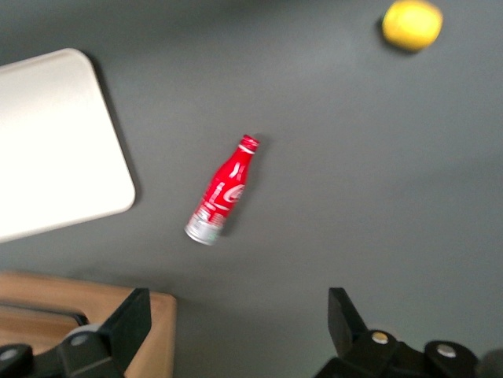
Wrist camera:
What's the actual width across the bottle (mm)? Roughly 50 mm
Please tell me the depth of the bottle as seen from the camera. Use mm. Roughly 457 mm
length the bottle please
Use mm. Roughly 187 mm
